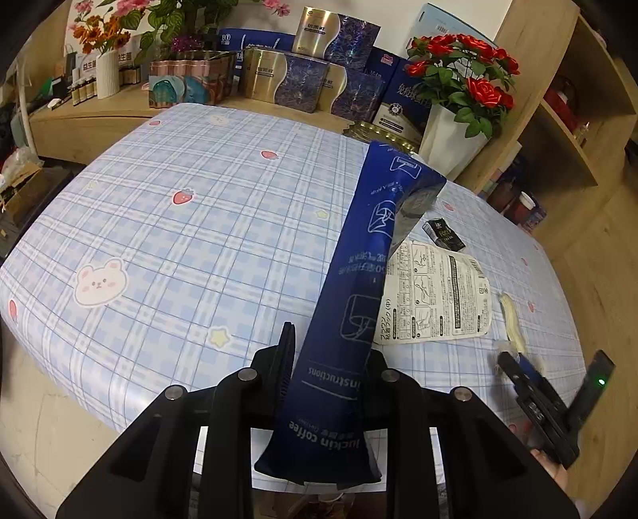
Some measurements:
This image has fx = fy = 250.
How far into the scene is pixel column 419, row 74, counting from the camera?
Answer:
approx. 42.6 cm
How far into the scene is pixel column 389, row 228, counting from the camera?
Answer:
approx. 8.3 cm
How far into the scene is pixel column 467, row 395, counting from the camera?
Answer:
approx. 6.3 cm
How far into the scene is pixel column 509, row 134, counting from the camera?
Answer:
approx. 39.7 cm
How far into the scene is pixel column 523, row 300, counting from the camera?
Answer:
approx. 34.9 cm
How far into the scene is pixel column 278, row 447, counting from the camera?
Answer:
approx. 6.2 cm
